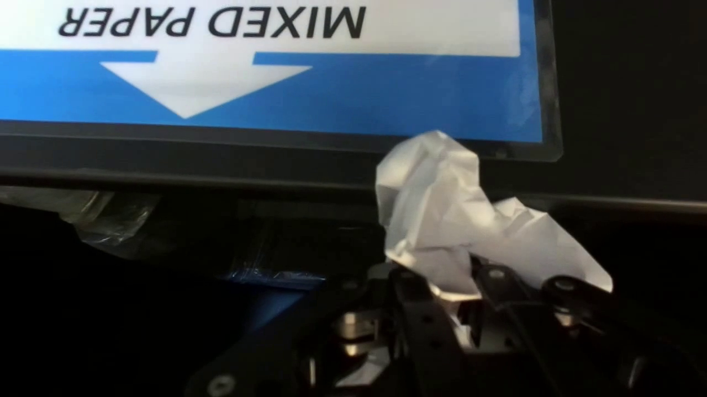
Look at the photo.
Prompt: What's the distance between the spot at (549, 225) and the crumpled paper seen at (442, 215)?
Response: roughly 3.9 cm

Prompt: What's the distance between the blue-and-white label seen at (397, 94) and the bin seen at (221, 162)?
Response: roughly 7.5 cm

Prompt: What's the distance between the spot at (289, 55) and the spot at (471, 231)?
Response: roughly 10.6 cm

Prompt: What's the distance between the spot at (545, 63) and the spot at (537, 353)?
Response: roughly 12.1 cm

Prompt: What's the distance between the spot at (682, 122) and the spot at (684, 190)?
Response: roughly 2.7 cm

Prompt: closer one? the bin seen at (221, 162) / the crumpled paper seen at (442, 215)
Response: the crumpled paper

